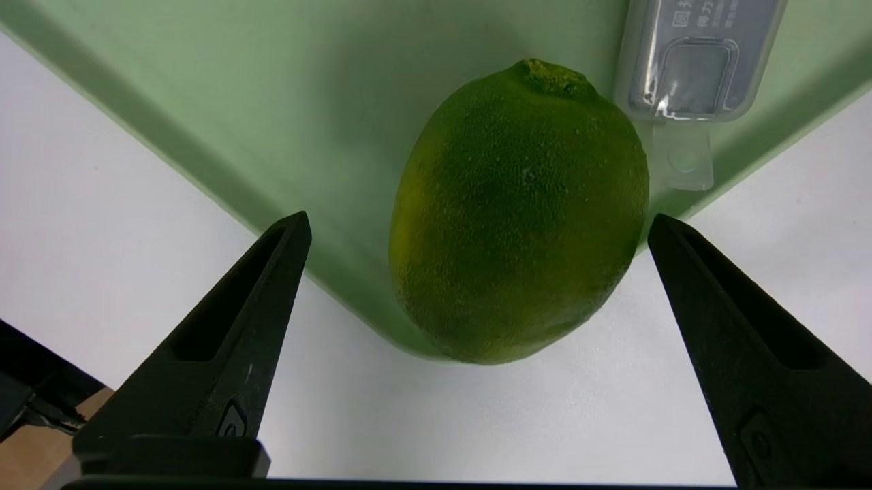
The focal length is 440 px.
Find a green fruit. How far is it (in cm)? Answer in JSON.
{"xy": [517, 210], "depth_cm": 9.3}
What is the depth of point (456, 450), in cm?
21.7
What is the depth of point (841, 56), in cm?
12.7
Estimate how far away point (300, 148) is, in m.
0.155
